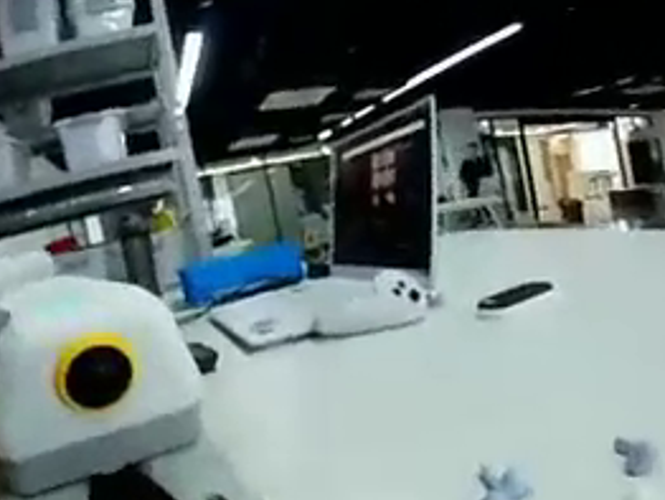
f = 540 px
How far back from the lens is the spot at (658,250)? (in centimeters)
Estimated at 78.9 cm.
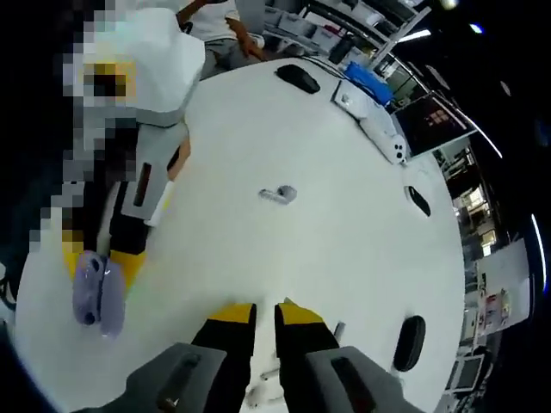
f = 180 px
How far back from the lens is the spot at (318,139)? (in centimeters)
Estimated at 24.3 cm.
